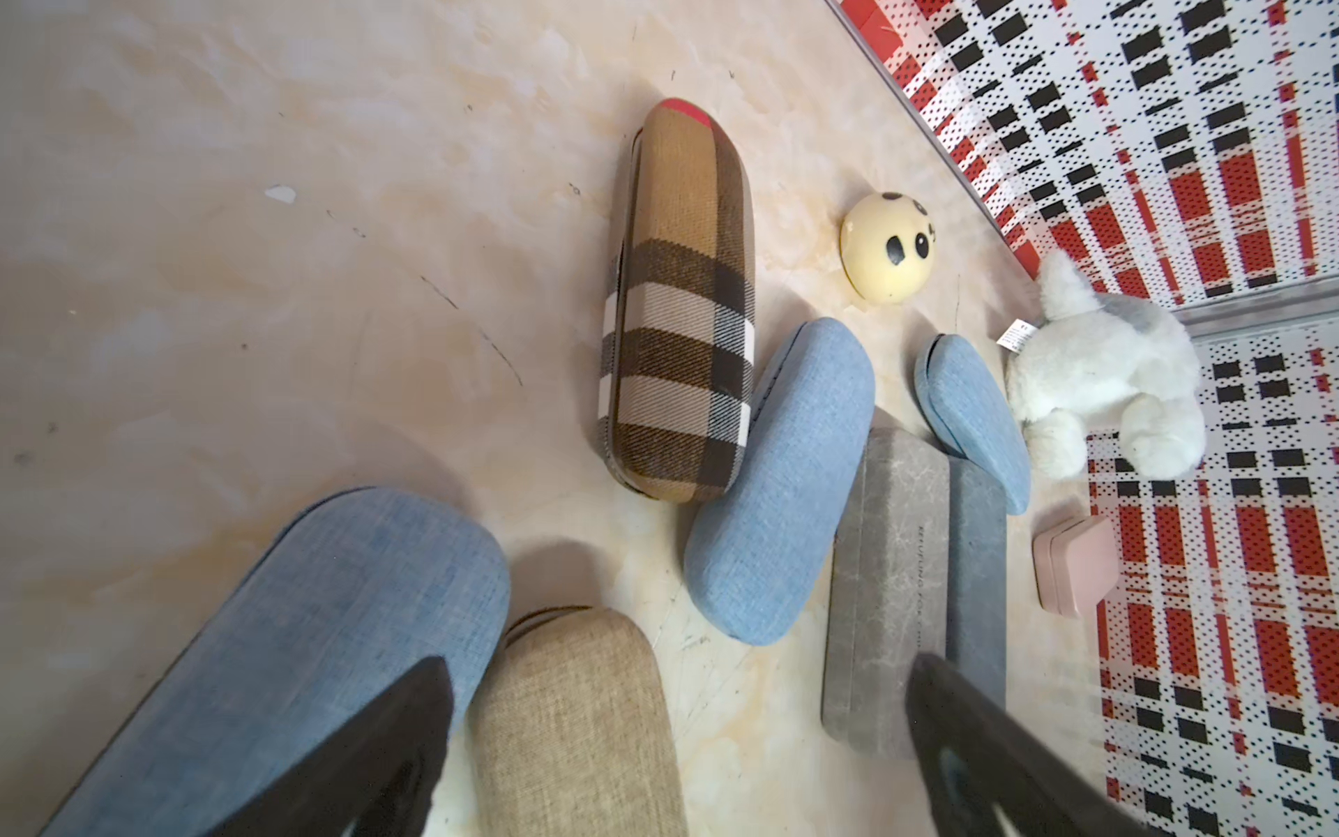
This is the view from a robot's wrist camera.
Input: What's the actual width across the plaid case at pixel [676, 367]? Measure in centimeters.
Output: 5.9
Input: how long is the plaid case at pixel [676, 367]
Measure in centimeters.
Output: 15.3
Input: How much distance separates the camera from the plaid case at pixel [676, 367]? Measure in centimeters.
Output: 17.0
